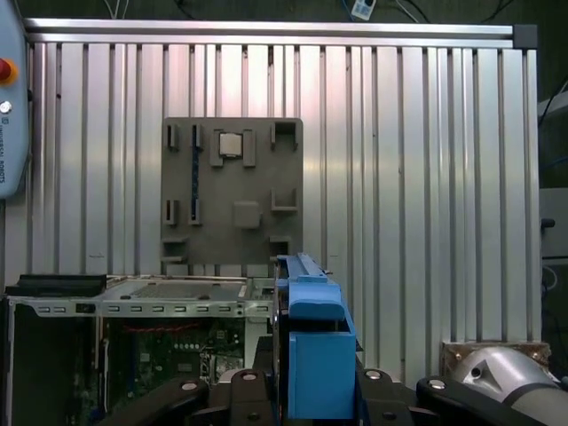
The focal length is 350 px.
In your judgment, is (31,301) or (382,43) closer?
(31,301)

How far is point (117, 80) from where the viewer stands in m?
0.53

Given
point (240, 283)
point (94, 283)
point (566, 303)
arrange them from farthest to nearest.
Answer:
point (566, 303) → point (240, 283) → point (94, 283)

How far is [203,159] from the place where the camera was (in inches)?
20.49

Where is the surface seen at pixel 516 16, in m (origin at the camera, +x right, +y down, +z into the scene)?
(0.968, -0.829, 1.440)

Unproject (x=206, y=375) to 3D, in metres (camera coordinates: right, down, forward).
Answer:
(-0.108, 0.227, 0.500)

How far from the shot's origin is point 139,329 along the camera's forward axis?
1.176ft

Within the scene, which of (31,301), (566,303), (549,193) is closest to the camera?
(31,301)

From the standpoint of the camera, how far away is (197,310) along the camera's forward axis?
35.2 centimetres

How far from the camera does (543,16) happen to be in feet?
4.74

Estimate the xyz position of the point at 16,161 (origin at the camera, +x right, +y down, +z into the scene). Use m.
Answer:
(-0.368, -0.078, 0.483)

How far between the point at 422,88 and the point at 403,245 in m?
0.24

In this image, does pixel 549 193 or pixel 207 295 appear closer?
pixel 207 295

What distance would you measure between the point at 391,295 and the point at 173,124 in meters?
0.41

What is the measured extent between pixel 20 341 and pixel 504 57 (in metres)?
0.75

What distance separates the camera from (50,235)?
1.707 feet

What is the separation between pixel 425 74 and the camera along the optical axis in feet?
1.79

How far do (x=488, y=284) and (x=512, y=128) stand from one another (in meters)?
0.25

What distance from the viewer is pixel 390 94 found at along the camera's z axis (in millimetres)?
541

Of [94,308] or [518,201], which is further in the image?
[518,201]

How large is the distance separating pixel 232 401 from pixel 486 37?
0.65m

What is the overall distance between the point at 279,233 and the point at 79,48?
0.41 metres

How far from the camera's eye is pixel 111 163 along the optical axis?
1.733ft
